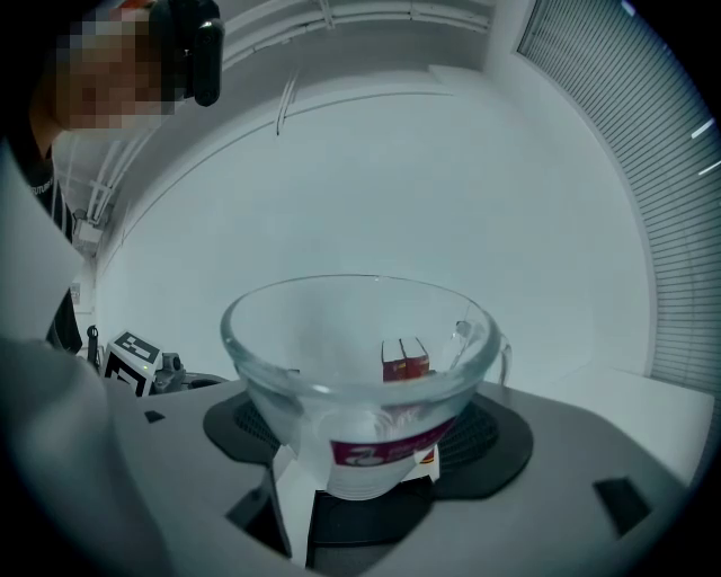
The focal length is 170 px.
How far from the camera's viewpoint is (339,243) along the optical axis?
0.524 meters

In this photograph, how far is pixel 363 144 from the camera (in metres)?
0.550

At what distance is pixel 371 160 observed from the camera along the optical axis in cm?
53.8

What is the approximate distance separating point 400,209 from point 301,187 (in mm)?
374

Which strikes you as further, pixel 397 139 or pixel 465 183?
pixel 397 139

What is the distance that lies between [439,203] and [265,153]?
0.797 metres

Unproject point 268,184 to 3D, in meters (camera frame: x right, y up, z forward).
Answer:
(-0.378, 0.426, 0.588)

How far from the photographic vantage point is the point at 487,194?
18.35 inches

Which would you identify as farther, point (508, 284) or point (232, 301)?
point (232, 301)

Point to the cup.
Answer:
(361, 362)

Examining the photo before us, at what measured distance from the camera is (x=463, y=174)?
1.591 ft

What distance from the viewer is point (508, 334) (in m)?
0.424

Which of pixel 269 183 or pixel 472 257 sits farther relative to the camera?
pixel 269 183

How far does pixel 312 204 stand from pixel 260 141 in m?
0.570

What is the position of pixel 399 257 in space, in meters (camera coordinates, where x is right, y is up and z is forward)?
(0.115, 0.090, 0.496)

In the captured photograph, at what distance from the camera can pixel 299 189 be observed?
0.564m

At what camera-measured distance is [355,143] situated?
0.555 m

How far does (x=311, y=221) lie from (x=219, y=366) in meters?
0.679
